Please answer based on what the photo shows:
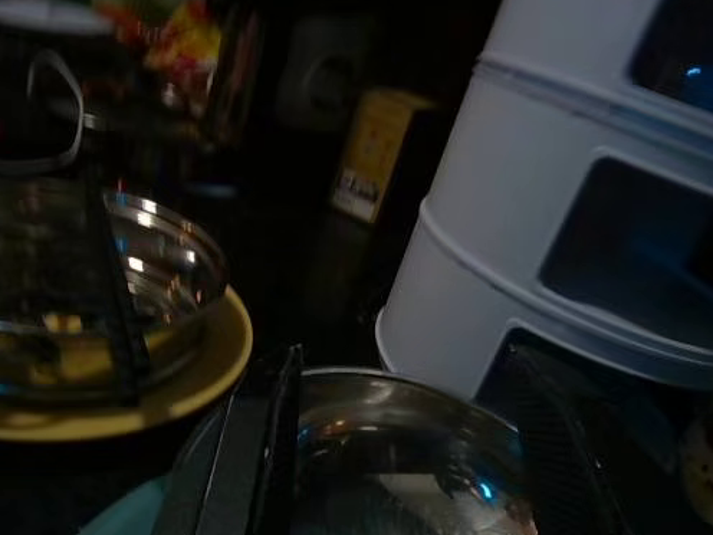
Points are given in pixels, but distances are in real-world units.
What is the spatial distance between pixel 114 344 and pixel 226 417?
0.180m

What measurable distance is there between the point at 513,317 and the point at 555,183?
0.246 ft

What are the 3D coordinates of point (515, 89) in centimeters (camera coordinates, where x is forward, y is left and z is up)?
(32.2, -8.7, 9.7)

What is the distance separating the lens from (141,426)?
27.0 centimetres

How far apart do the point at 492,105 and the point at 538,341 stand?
0.452 feet

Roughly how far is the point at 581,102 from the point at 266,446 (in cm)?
26.5

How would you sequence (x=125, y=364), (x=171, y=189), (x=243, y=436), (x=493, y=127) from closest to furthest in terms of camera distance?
(x=243, y=436), (x=125, y=364), (x=493, y=127), (x=171, y=189)

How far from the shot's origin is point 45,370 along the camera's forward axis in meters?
0.261

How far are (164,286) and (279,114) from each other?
0.337 meters

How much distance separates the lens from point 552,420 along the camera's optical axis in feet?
0.291

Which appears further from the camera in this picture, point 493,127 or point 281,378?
point 493,127

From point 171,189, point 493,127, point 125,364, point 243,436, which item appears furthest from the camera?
point 171,189

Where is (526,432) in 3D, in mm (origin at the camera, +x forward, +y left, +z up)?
(101, -30, -29)

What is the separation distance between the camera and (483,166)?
1.111 ft

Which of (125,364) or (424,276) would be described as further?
(424,276)

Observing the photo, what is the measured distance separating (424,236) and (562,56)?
0.139 metres

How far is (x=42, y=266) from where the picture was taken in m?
0.349

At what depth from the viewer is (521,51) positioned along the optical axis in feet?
1.062

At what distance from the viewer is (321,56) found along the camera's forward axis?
2.022 feet

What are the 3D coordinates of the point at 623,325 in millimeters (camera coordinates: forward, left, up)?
(304, -139, -30)

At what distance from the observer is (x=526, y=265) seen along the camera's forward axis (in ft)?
1.028

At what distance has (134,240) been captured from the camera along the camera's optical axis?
0.365 m
